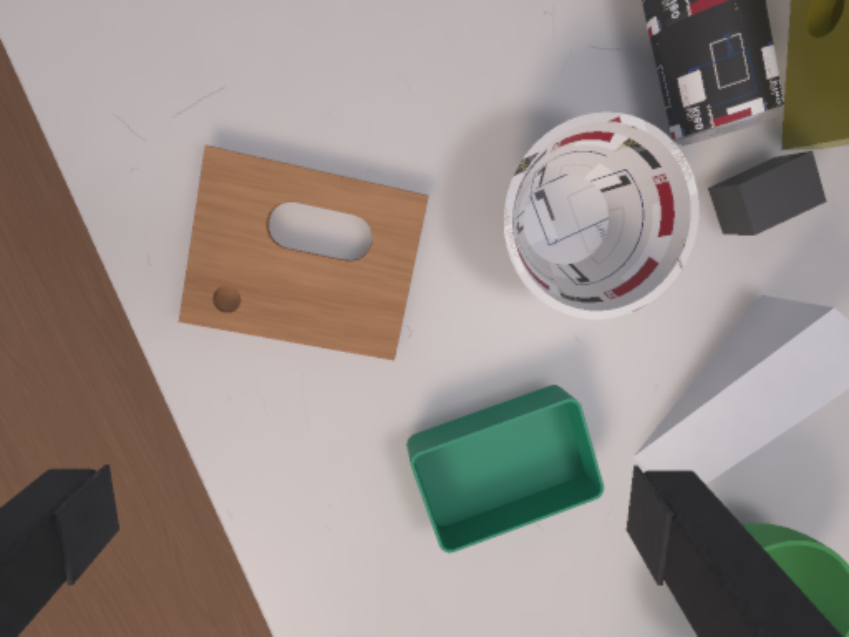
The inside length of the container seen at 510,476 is 98 millimetres.
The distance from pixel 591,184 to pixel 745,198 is 82 millimetres.
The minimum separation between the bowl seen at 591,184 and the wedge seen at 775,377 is 82 millimetres.
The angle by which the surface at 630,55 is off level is 0 degrees.
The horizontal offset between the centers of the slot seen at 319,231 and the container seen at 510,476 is 172 millimetres.
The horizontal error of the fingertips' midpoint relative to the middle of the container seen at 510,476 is 117 millimetres.
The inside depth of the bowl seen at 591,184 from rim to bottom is 49 millimetres.
